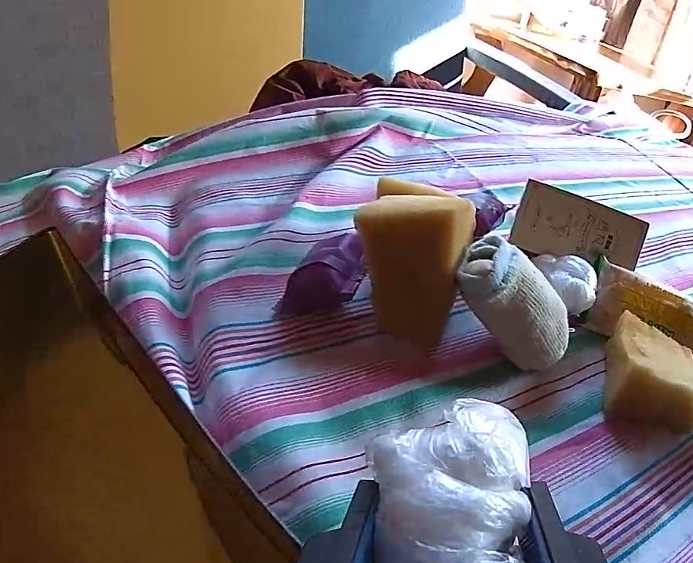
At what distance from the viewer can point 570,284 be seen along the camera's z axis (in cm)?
28.1

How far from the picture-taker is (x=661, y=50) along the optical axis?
1.28 metres

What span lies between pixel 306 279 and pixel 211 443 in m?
0.13

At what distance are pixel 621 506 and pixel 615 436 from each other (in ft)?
0.16

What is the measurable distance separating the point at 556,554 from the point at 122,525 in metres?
0.20

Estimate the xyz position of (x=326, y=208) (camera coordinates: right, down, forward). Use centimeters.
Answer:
(-1.8, -5.9, 38.7)

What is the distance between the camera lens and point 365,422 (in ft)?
0.78

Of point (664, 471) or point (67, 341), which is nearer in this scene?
point (664, 471)

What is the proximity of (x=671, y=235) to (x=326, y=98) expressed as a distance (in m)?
0.41

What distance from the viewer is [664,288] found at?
11.06 inches

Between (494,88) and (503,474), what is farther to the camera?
(494,88)

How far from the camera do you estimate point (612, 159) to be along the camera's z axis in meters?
0.55

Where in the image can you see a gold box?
[3,447]

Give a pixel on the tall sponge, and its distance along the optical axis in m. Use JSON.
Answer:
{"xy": [412, 266], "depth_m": 0.260}

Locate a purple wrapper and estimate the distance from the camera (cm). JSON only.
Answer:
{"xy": [326, 272], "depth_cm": 27.0}

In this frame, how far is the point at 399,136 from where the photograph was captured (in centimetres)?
49.1

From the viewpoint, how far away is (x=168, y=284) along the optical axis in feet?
1.06

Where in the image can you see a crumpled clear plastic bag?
(454, 548)

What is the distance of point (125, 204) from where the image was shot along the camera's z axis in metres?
0.39

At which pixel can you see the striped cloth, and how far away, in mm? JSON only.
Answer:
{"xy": [648, 196], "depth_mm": 483}

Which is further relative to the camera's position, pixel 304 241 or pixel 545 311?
pixel 304 241

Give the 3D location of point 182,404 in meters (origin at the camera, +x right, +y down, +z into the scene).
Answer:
(-0.066, 0.045, 0.179)
